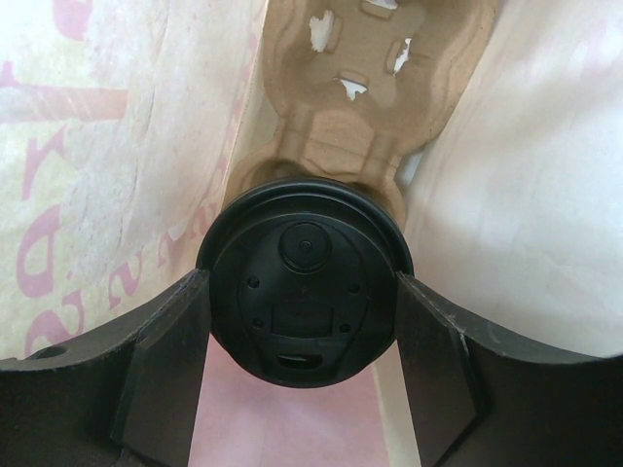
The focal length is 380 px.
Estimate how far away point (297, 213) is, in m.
0.135
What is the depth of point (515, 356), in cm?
7.0
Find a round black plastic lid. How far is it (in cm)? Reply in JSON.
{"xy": [304, 255], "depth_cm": 14.1}
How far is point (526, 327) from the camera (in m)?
0.221
